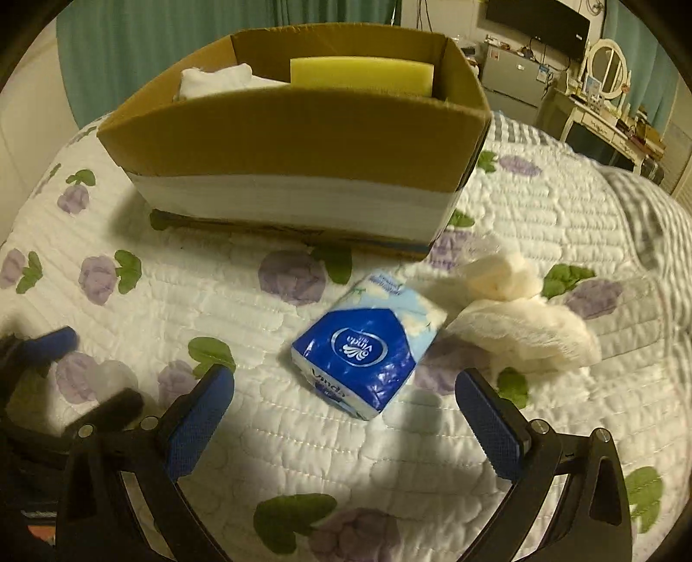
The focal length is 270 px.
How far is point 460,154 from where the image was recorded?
0.288 ft

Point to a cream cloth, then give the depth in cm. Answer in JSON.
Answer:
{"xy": [519, 320], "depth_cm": 10.3}

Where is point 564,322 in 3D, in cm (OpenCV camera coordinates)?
(10.1, 1.5, 9.2)

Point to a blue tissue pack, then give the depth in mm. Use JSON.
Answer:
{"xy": [368, 342], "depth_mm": 123}

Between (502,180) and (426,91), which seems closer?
(426,91)

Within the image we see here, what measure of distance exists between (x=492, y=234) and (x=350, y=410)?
6.07 inches

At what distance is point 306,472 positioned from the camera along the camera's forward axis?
0.103 meters

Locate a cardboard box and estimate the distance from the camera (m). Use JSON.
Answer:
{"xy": [303, 129], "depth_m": 0.091}

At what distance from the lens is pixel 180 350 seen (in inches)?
5.61

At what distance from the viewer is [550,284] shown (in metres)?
0.148

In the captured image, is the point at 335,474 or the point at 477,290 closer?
the point at 335,474

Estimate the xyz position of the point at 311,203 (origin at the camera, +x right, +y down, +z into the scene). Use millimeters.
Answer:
(-17, -45, 132)

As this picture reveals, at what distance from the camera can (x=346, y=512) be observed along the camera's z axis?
9.2 cm

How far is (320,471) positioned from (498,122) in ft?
1.314

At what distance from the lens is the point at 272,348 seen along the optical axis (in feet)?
0.481

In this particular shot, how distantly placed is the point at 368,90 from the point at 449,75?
5.49 inches

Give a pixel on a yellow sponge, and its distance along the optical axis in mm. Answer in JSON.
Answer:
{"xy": [361, 75], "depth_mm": 145}

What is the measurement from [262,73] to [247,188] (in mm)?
194

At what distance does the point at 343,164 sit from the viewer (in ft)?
0.343

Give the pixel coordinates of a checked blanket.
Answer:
(649,203)

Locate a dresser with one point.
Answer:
(606,99)

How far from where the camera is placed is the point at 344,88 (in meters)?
0.074

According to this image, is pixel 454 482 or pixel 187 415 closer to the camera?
pixel 187 415
